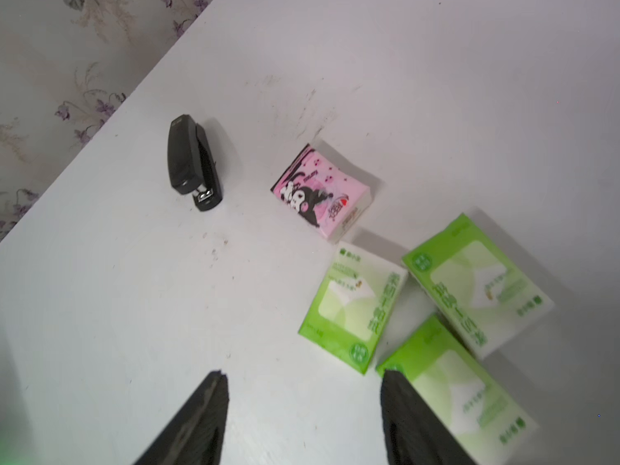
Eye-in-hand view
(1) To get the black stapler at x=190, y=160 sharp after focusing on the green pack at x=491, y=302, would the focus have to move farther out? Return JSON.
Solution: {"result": "yes"}
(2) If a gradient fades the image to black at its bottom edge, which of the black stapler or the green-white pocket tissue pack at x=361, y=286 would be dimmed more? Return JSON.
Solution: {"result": "the green-white pocket tissue pack"}
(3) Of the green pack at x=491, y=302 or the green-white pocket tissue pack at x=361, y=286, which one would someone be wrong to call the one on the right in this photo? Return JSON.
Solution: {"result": "the green-white pocket tissue pack"}
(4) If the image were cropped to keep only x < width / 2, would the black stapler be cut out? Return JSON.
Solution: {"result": "no"}
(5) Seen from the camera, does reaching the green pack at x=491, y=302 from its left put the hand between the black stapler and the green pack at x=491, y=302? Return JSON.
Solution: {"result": "yes"}
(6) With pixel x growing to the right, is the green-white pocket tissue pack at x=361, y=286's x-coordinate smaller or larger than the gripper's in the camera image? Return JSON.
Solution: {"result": "larger"}
